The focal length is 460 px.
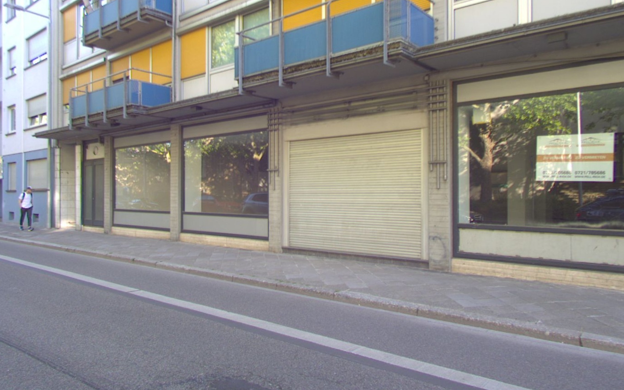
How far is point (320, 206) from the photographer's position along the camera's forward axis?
33.2 feet

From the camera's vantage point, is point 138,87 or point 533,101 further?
point 138,87

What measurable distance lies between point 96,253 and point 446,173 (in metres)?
8.81

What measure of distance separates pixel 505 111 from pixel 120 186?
41.4ft

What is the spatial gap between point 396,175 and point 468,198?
53.3 inches

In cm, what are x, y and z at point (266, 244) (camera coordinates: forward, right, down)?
(1111, -113, 117)

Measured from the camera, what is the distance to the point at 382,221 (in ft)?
30.3

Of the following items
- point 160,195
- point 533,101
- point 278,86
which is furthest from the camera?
point 160,195

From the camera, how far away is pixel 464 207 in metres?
8.57

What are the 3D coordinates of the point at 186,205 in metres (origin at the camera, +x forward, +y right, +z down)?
(13.31, -3.73, 0.30)

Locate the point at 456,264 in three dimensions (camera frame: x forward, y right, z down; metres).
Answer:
(8.32, 2.53, 1.19)

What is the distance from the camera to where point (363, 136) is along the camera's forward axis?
9.50 m

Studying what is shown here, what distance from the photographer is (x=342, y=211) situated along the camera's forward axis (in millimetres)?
9853

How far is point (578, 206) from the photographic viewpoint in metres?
18.9

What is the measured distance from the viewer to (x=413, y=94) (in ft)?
28.9

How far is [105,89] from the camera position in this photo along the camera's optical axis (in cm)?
1582

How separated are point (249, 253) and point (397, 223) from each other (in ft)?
12.3

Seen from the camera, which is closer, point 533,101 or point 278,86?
point 533,101

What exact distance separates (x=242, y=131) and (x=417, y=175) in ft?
15.9

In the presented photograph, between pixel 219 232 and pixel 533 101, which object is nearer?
pixel 533 101

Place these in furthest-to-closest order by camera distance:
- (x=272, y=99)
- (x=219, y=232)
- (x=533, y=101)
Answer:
1. (x=219, y=232)
2. (x=272, y=99)
3. (x=533, y=101)

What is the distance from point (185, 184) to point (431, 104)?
772 centimetres

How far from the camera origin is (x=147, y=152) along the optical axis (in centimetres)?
1649
